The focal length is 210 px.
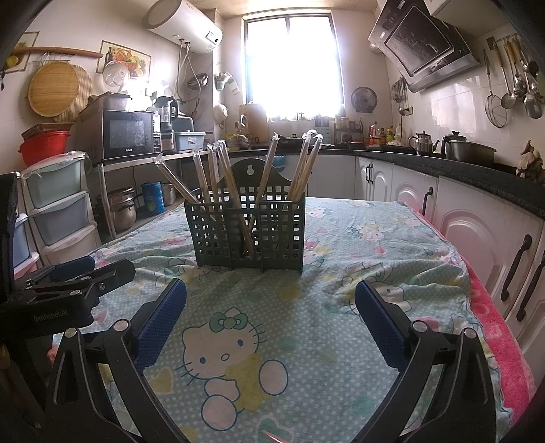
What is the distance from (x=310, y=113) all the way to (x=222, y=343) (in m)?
2.346

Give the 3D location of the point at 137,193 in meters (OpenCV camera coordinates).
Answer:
(-1.010, -0.233, 1.352)

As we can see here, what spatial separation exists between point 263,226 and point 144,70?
185.9 centimetres

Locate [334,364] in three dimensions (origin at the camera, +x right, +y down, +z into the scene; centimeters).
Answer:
(5.8, 12.6, 15.1)

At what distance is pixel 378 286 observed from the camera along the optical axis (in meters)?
0.245

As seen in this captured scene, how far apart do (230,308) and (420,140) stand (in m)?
1.190

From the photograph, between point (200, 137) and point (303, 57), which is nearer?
point (200, 137)

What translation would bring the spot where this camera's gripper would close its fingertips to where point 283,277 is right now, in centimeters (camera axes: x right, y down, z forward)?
(1.8, 3.9, 16.2)

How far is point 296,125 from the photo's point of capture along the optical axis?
2090mm

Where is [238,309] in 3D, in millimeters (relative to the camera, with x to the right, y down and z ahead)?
(-38, 101, 234)

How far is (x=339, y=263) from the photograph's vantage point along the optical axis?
30.5cm

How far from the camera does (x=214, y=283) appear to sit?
0.905 ft

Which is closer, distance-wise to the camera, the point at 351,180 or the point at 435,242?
the point at 435,242

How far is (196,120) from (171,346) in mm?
2236

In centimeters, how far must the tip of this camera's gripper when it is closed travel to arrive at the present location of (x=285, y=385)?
9.8

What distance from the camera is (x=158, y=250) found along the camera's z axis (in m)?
0.363

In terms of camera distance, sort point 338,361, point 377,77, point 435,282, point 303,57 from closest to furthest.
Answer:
1. point 338,361
2. point 435,282
3. point 377,77
4. point 303,57

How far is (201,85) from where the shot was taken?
5.579 feet

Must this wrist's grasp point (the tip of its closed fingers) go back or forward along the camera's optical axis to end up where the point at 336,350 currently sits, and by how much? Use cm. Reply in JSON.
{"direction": "forward", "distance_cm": 3.7}

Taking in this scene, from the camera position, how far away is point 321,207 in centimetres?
60.8

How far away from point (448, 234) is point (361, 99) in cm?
200.2

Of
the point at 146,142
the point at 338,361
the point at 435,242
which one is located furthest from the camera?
the point at 146,142

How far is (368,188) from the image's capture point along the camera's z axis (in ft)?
4.174

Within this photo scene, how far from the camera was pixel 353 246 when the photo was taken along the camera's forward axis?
0.364 metres

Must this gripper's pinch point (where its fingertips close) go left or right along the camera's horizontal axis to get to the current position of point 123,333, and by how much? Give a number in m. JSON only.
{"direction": "left", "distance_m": 0.057}

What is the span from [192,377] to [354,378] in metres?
0.141

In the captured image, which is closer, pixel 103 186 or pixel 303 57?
pixel 103 186
